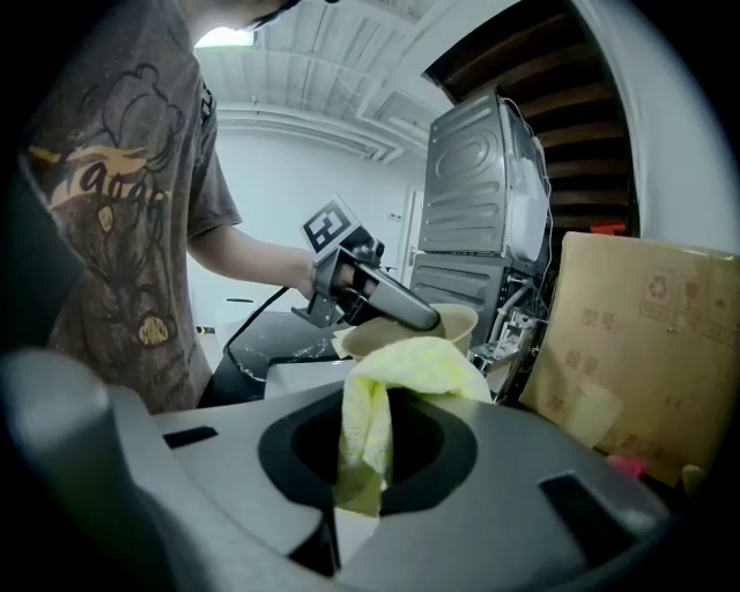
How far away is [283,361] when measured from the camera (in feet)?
1.044

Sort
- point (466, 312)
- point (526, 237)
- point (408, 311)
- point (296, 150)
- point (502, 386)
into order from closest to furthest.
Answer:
point (466, 312) < point (408, 311) < point (502, 386) < point (526, 237) < point (296, 150)

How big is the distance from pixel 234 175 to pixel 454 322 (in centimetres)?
261.0

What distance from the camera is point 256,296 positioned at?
1.853 m

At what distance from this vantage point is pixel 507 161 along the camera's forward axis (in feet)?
1.491

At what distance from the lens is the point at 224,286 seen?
169.5 centimetres

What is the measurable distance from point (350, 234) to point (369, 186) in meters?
2.377

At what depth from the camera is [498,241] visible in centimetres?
51.6

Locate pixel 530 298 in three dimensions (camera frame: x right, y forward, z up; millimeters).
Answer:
(674, 594, -21)

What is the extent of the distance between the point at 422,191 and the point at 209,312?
335.2 centimetres

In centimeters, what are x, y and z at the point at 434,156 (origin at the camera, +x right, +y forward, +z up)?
(33.0, 75.9, 73.2)

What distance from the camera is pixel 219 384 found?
0.202 meters

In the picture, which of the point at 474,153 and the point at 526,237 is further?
the point at 474,153

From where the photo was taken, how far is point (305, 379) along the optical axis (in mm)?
287

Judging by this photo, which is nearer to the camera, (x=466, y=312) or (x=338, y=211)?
(x=466, y=312)

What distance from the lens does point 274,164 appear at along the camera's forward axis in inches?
64.88

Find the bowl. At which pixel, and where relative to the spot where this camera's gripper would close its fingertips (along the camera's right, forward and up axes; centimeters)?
(398, 328), offset (3.6, 8.1, 1.4)

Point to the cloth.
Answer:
[398, 371]

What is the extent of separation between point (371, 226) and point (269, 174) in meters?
1.442
